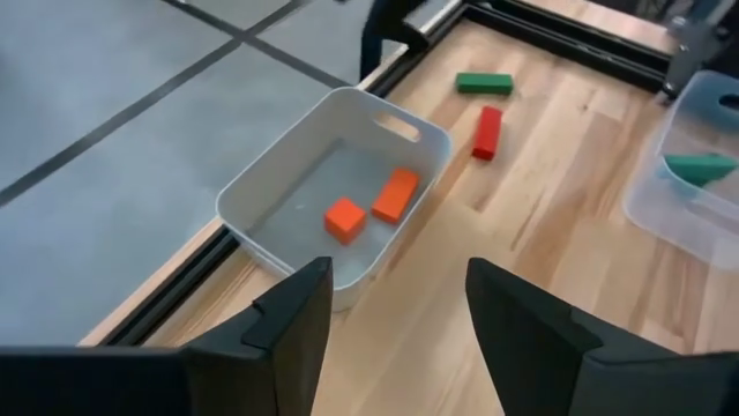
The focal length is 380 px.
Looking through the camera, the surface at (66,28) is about 198.4 cm away.
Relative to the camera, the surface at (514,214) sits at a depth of 40.5 cm.
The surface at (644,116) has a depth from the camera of 49.8 cm.
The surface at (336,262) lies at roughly 36.1 cm from the camera.
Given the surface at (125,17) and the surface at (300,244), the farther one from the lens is the surface at (125,17).
